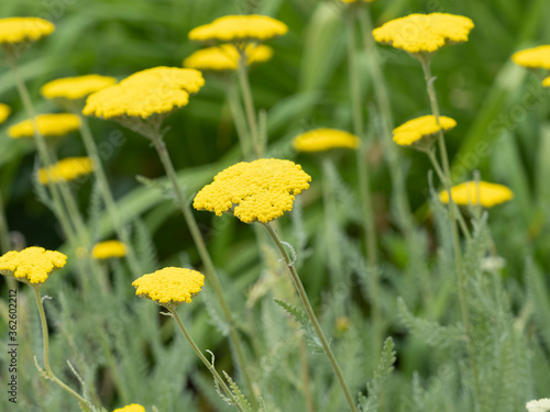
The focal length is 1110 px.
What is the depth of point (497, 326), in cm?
80.6
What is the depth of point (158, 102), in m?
0.717
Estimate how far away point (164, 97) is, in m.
0.724
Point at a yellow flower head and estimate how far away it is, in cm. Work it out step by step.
Pixel: (145, 93)
Opposite edges: (83, 110), (204, 79)
Size in the image = √((204 - 83)² + (110 - 79)²) = 125 px
Real size ≈ 8.3 cm
Distance from the camera = focal length · real size / size in the image = 1110 · 8.3 / 125 = 73.7 cm
